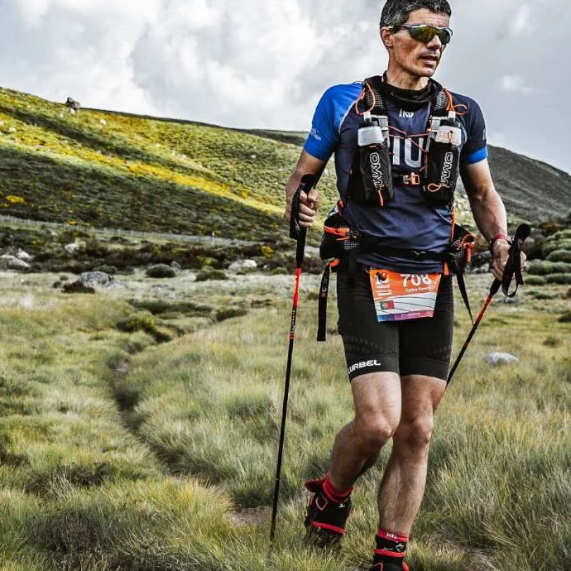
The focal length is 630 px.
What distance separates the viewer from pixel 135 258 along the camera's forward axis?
32053 millimetres

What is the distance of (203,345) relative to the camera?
441 inches

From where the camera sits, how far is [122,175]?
3049 inches

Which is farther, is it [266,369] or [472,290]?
[472,290]

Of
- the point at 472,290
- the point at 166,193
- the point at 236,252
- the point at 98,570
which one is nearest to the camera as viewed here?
the point at 98,570

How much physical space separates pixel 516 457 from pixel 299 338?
896cm

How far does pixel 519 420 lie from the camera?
5.98 meters

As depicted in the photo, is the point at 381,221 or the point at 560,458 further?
the point at 560,458

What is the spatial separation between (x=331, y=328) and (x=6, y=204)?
141 ft

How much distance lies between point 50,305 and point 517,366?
1067cm

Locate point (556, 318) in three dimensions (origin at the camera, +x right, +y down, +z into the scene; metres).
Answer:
(7.52, 0.90, 17.62)

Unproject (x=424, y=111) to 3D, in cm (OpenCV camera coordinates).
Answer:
(77, -97, 351)

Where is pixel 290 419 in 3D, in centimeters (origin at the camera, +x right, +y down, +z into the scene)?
(5, 147, 697)

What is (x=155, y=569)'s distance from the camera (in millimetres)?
3326

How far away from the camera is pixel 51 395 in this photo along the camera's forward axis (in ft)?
25.9

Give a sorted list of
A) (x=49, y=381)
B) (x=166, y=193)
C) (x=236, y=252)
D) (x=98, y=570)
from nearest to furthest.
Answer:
1. (x=98, y=570)
2. (x=49, y=381)
3. (x=236, y=252)
4. (x=166, y=193)

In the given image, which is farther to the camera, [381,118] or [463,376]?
[463,376]

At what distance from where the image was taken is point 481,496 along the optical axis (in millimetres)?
4354

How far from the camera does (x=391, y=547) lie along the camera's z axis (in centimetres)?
331

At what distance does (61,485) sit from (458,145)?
3.69 meters

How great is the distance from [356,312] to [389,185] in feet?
2.32

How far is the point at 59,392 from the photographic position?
8086 mm

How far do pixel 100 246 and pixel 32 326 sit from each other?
24.3 metres
